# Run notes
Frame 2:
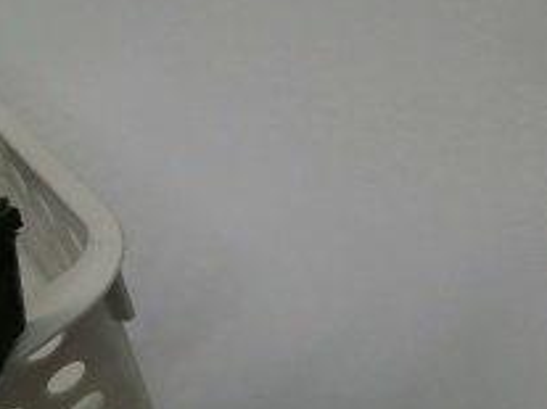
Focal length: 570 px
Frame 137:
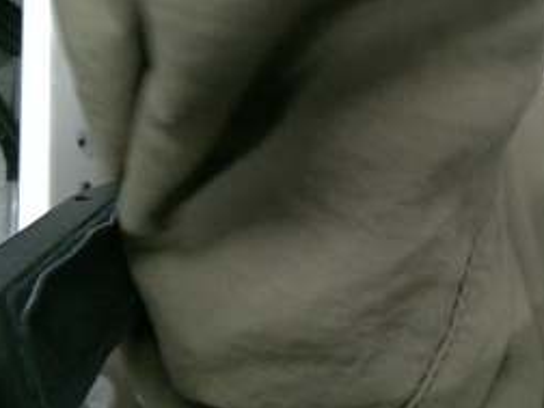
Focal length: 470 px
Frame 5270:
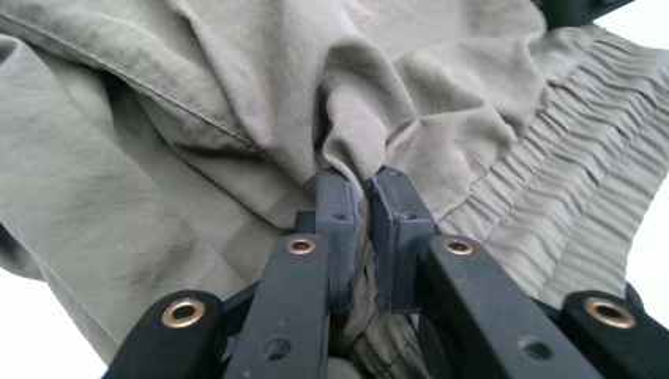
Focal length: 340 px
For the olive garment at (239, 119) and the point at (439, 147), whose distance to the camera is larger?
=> The point at (439, 147)
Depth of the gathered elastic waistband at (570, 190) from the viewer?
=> 141 millimetres
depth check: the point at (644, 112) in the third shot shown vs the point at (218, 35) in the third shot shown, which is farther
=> The point at (644, 112) in the third shot shown
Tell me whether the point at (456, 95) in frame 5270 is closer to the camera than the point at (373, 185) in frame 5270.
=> No
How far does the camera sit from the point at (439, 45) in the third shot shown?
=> 165 millimetres
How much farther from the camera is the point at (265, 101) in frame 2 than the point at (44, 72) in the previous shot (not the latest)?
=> 141 millimetres
